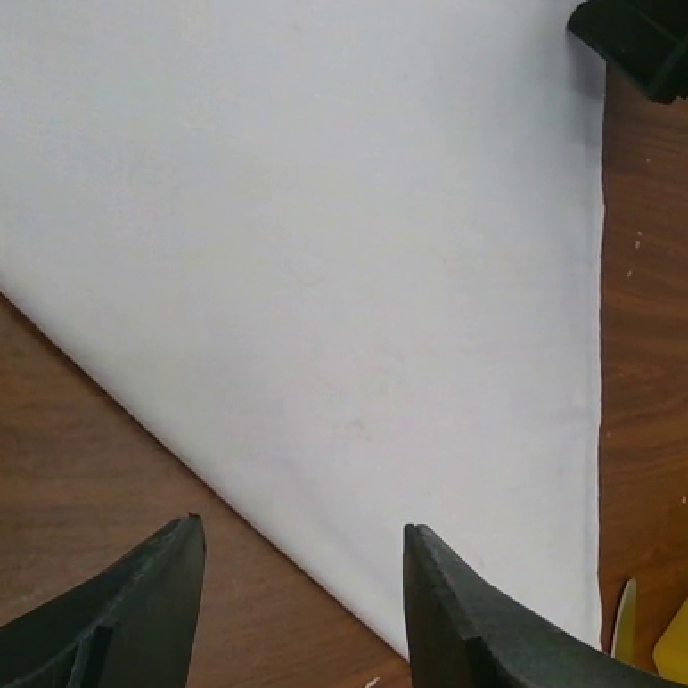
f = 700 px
<question>Quick one: depth of the cloth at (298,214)?
a: 506 mm b: 281 mm</question>
<answer>b: 281 mm</answer>
<question>teleop check: sideways distance from claw to the cloth? Report lengths in mm. A rough figure will do.</question>
<answer>7 mm to the left</answer>
